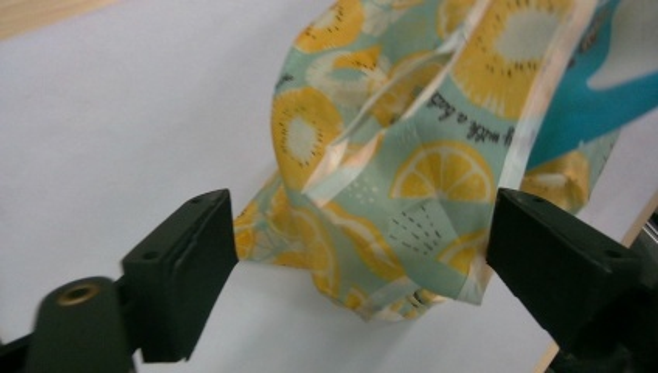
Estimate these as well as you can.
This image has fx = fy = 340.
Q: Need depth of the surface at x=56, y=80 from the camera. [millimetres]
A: 281 mm
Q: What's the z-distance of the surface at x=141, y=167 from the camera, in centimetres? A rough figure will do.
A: 28 cm
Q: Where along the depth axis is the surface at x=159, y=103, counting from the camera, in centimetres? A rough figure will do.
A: 29 cm
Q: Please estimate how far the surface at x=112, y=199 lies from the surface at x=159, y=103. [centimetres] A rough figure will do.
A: 9 cm
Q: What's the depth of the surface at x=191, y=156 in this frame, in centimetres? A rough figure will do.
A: 29 cm
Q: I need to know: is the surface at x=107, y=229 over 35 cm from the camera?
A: no
